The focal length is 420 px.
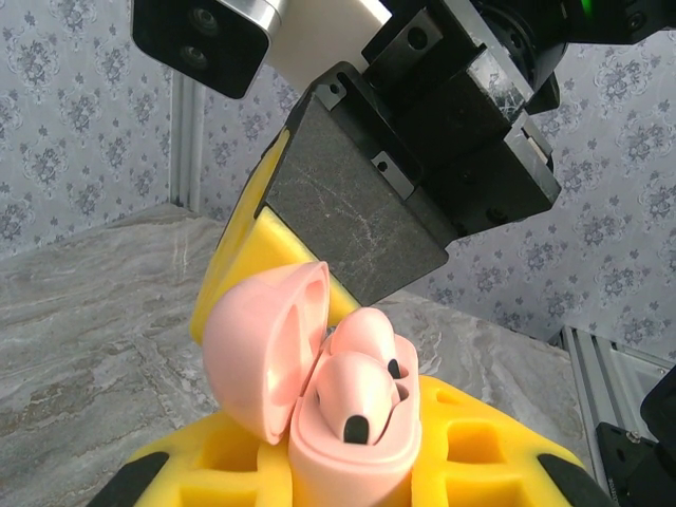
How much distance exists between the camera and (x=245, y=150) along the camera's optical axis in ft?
2.46

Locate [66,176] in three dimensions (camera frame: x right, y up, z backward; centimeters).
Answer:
(-39.0, 11.1, -59.3)

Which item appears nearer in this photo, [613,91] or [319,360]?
[319,360]

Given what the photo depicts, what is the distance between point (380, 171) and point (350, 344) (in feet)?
0.19

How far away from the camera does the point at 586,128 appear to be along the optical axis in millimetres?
544

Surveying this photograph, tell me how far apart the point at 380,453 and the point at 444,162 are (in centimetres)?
8.1

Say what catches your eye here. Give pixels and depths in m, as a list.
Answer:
- pink charging case [349, 445]: 0.058 m

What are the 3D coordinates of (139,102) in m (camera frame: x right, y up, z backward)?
(-0.321, 0.247, -0.673)

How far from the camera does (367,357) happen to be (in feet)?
0.22

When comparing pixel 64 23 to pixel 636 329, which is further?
pixel 636 329

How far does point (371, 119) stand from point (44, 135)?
60.1cm

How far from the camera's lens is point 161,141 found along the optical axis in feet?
2.45

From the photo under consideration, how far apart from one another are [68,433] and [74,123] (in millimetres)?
437

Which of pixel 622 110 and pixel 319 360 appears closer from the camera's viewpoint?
pixel 319 360

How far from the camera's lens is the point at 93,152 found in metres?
0.62

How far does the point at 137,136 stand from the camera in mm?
694

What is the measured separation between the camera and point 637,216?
559 millimetres

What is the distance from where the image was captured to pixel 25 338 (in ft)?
1.35
